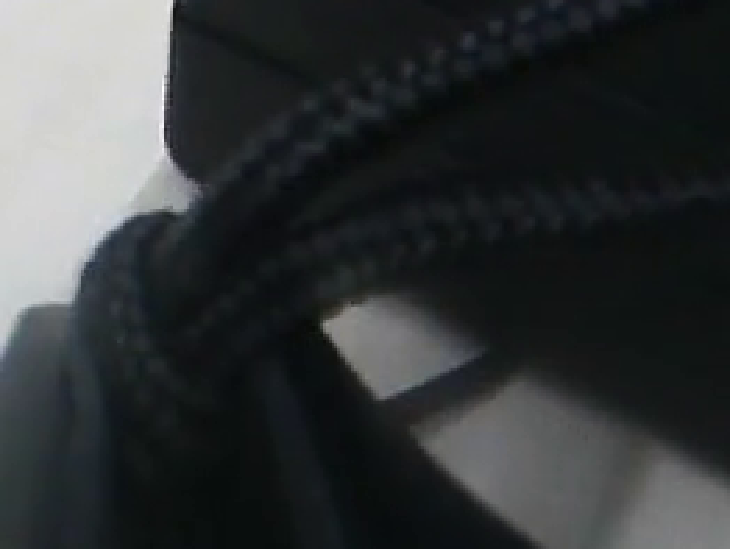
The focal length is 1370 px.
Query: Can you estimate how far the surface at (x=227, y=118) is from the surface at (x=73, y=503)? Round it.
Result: 22cm
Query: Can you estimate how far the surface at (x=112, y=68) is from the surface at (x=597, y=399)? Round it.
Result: 15cm
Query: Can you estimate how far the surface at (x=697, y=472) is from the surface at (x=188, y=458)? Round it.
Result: 23cm
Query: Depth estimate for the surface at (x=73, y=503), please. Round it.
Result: 9cm
